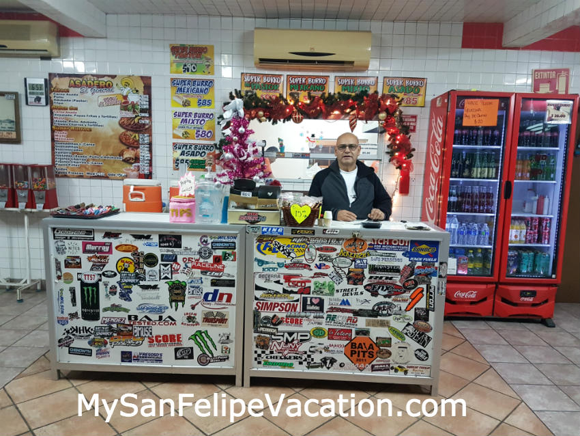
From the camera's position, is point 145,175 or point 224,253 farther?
point 145,175

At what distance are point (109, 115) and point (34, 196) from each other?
1242 millimetres

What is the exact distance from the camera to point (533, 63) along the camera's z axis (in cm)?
477

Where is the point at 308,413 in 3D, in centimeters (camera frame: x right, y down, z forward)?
(12, 128, 272)

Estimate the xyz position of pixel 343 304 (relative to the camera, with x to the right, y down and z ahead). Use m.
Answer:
(0.37, 0.60, 2.88)

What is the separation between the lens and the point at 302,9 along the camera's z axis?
14.6 ft

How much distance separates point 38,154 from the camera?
4.95m

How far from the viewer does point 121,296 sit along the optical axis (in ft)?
9.52

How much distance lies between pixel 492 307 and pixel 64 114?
532cm

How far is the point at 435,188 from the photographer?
15.0 ft

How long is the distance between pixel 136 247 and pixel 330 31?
10.4ft

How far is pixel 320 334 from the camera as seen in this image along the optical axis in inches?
115

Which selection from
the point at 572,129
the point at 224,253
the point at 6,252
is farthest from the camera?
the point at 6,252

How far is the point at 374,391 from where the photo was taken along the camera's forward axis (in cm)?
301

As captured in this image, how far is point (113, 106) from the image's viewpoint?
15.9ft

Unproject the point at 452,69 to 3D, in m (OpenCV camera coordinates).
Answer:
(1.88, -1.71, 4.79)

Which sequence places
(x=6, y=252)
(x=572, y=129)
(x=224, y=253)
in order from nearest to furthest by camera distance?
(x=224, y=253) → (x=572, y=129) → (x=6, y=252)

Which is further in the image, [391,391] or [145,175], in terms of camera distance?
[145,175]

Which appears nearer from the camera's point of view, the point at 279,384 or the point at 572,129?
the point at 279,384

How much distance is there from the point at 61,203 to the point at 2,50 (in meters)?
1.80

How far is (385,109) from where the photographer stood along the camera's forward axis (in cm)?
468

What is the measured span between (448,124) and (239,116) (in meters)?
2.14

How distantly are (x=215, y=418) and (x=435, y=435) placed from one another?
137 centimetres
